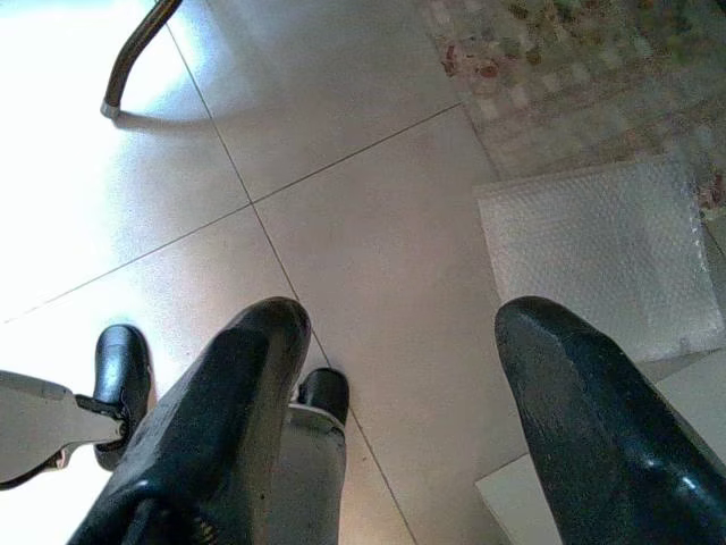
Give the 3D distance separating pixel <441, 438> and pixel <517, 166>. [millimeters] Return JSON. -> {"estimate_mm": 419}
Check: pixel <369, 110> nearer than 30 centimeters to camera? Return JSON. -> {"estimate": false}
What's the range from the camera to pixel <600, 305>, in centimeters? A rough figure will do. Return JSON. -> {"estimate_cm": 67}
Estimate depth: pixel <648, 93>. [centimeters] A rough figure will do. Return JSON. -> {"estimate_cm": 72}
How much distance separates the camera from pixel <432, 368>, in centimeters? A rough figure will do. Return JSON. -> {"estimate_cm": 66}
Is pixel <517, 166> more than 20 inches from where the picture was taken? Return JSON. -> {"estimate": true}
